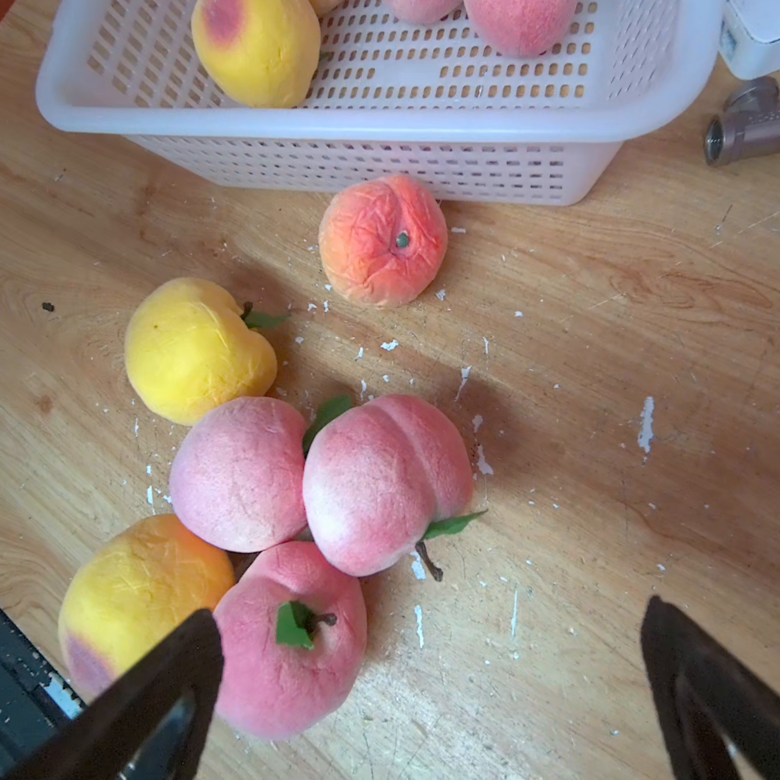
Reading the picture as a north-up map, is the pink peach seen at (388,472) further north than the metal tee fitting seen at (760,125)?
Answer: no
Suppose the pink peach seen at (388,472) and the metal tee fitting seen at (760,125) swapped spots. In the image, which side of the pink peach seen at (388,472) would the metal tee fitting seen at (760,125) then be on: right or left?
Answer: left
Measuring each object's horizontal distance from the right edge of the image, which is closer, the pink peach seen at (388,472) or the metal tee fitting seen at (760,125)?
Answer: the metal tee fitting
